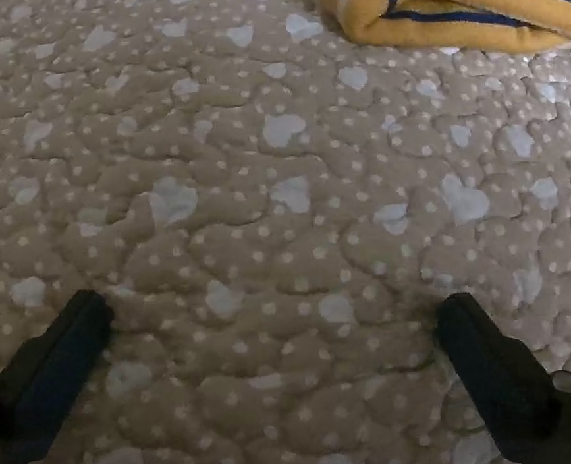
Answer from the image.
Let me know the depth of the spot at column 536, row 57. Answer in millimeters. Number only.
167
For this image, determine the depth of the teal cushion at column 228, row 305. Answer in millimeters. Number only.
No teal cushion in view
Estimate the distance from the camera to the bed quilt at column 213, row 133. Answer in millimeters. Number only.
137
